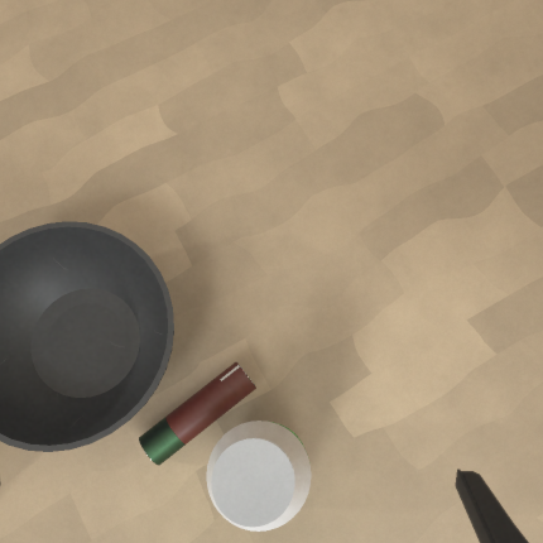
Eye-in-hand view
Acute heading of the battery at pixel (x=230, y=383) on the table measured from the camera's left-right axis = 38 deg
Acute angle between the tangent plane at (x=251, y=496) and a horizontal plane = 0 deg
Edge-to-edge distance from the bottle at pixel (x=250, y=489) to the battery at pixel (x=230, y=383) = 0.5in
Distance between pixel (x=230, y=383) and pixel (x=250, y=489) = 4.1in
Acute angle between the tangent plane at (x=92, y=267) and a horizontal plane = 48 deg
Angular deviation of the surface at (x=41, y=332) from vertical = 85 deg
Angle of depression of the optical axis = 75 deg
